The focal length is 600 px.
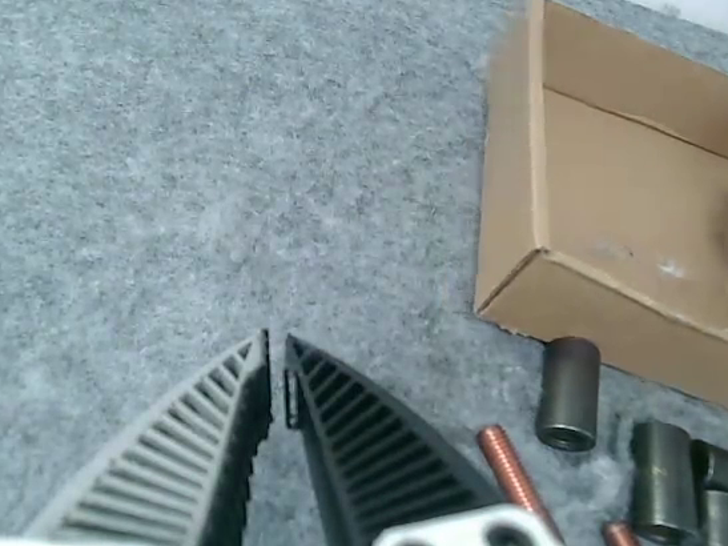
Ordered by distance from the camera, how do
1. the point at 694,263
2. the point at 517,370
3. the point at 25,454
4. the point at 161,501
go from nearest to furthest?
the point at 161,501
the point at 25,454
the point at 517,370
the point at 694,263

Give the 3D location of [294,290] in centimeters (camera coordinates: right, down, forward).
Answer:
(-2.4, 0.6, 20.5)

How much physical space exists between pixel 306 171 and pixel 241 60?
6.9cm

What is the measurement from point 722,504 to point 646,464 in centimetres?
2.4

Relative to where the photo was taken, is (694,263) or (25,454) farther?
(694,263)

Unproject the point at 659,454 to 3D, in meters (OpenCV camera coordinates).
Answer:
(0.095, 0.058, 0.198)

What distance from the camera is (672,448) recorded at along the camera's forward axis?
0.200 m

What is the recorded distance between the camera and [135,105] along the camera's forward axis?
0.234 m

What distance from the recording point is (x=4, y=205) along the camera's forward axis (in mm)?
193

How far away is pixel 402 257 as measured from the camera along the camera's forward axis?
22.4cm

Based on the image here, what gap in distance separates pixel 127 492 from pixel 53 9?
24.9 centimetres

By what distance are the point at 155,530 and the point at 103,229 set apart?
139mm

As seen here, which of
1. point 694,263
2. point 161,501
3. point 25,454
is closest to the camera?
point 161,501

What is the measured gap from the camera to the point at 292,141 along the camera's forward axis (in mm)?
243

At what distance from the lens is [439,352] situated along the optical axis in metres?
0.208

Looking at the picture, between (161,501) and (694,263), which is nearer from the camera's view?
(161,501)

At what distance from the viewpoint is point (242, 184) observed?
224mm

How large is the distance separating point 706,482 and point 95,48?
280 mm

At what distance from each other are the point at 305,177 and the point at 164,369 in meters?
0.095

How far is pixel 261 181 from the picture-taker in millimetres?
227

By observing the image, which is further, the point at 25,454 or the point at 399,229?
the point at 399,229

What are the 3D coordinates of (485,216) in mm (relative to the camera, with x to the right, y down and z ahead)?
(50, -24, 253)

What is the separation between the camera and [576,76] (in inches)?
13.48
